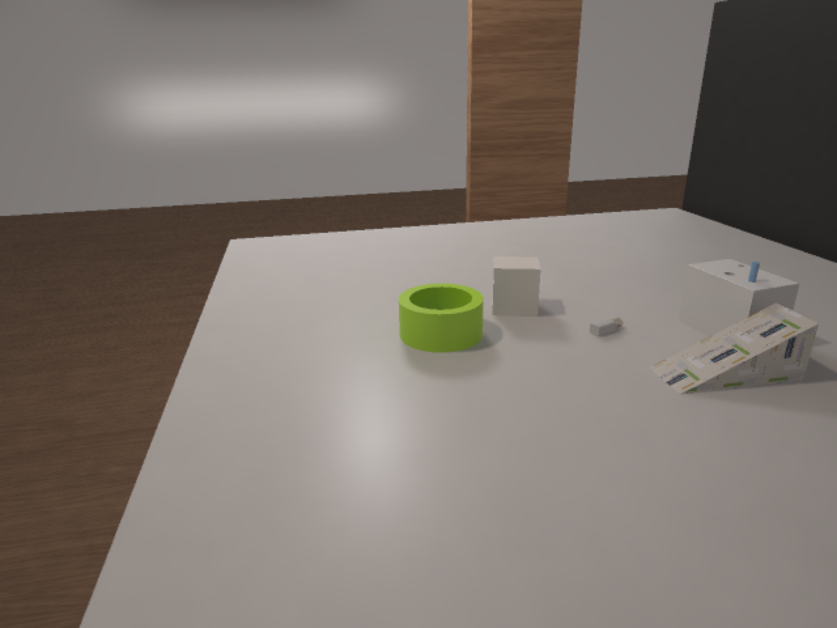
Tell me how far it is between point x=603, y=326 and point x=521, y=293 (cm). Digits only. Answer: 11.2
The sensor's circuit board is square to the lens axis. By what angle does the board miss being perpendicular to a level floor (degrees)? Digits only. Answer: 23
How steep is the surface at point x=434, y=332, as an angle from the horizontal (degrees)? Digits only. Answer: 90
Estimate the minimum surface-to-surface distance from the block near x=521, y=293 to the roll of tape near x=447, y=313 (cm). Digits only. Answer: 3.8
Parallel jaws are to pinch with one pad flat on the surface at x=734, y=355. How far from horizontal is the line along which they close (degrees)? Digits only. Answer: 66
